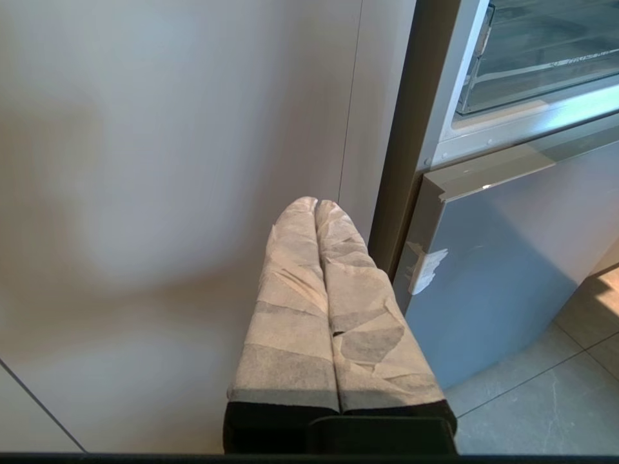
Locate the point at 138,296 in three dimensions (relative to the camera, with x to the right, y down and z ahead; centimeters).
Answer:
(-20.8, 7.8, 49.3)

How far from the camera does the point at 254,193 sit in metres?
0.479

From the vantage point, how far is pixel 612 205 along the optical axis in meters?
0.828

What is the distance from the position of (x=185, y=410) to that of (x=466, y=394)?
2.609 feet

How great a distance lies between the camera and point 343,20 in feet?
1.301

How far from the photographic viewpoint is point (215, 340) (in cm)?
63.5

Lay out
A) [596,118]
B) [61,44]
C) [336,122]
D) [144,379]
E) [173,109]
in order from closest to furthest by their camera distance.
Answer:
1. [61,44]
2. [173,109]
3. [336,122]
4. [144,379]
5. [596,118]

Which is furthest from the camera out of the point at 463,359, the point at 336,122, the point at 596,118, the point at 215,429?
the point at 463,359

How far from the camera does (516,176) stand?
58.8 cm

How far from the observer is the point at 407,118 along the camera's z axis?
0.536 m

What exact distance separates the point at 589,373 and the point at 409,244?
981 mm

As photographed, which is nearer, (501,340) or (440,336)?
(440,336)

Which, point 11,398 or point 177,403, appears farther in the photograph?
point 177,403

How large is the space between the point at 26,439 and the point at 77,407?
0.284 feet

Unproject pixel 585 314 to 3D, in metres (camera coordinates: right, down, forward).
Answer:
(0.868, 0.263, 1.392)

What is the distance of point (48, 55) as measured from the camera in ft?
0.958

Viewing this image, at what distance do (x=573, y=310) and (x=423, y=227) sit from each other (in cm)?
108.4

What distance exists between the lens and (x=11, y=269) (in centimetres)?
38.5

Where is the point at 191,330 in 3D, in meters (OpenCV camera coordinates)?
(-0.169, 0.140, 0.588)

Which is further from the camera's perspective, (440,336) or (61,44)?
(440,336)

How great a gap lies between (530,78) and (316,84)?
39.5 cm

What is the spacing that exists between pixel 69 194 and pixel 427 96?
0.402 m

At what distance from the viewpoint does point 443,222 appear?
1.858 ft
